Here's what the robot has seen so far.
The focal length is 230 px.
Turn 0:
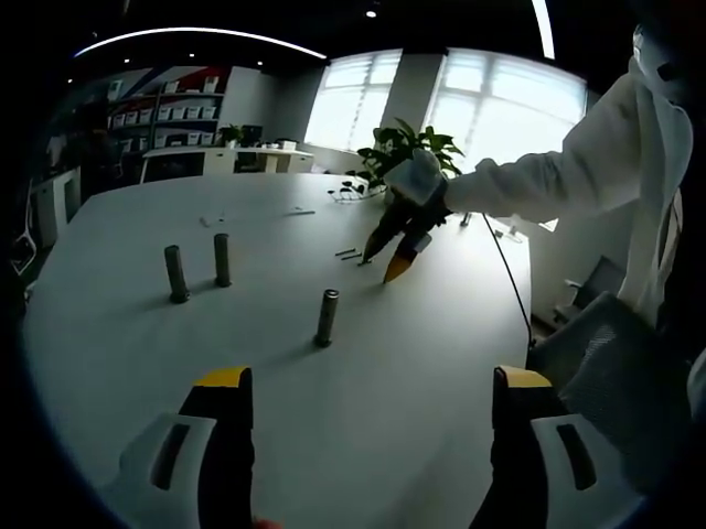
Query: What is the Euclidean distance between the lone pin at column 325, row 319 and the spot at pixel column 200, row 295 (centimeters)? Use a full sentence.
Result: The actual distance between the lone pin at column 325, row 319 and the spot at pixel column 200, row 295 is close to 16.5 cm.
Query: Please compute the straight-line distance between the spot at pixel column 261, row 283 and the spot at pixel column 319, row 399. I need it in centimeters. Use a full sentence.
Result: Going straight from the spot at pixel column 261, row 283 to the spot at pixel column 319, row 399 covers 17.6 cm.
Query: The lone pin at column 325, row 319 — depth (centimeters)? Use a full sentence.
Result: The depth at the lone pin at column 325, row 319 is 21.2 cm.
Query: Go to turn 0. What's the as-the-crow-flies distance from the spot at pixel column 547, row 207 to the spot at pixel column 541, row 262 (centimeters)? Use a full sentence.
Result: Measured point to point, the spot at pixel column 547, row 207 and the spot at pixel column 541, row 262 are 222.9 cm apart.
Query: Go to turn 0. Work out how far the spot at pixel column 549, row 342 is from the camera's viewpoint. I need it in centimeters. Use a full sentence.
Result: The spot at pixel column 549, row 342 appears at a camera distance of 26.5 cm.
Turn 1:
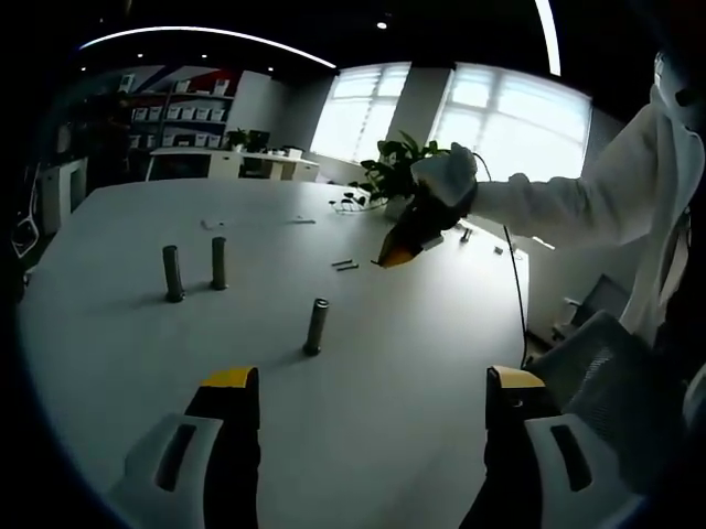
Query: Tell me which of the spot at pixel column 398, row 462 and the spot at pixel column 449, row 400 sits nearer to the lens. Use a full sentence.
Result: Of the two, the spot at pixel column 398, row 462 and the spot at pixel column 449, row 400, the one nearest the camera is the spot at pixel column 398, row 462.
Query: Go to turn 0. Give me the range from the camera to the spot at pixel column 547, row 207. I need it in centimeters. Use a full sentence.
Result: Measured from the camera, the spot at pixel column 547, row 207 is 26.5 cm away.
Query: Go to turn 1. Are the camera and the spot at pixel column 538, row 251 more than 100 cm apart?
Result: Yes.
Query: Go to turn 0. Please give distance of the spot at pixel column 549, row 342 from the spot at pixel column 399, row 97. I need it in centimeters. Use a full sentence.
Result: The distance of the spot at pixel column 549, row 342 from the spot at pixel column 399, row 97 is about 326.3 cm.
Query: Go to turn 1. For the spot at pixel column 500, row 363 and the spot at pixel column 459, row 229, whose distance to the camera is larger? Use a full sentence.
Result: From the camera's viewpoint, the farther of the spot at pixel column 500, row 363 and the spot at pixel column 459, row 229 is the spot at pixel column 459, row 229.
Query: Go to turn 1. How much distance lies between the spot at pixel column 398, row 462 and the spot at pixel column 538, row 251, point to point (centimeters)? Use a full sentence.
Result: As the crow flies, the spot at pixel column 398, row 462 to the spot at pixel column 538, row 251 is 247.8 cm.
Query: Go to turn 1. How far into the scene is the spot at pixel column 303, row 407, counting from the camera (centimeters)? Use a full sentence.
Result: The spot at pixel column 303, row 407 appears at a camera distance of 16.7 cm.
